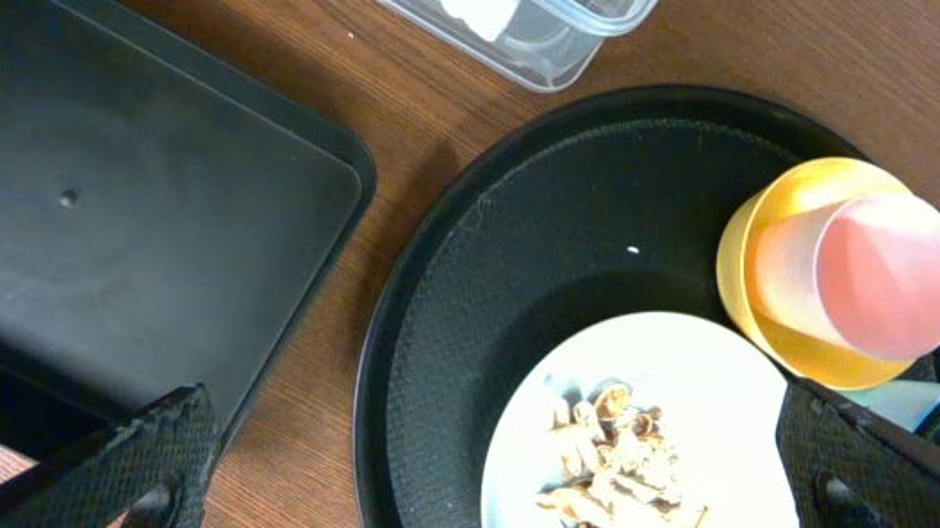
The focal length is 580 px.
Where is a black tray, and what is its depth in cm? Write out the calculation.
Location: (621, 179)
Opposite edges: (353, 438), (776, 107)
Apparent span = sqrt((776 - 353)^2 + (438 - 107)^2) = 537 px
Real span ≈ 29.6 cm
Depth = focal length * real span / apparent span = 580 * 29.6 / 537 = 32.0 cm
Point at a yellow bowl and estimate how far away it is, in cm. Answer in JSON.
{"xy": [828, 181], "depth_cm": 30.3}
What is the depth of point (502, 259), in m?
0.32
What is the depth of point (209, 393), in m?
0.29
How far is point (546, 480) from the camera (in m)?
0.30
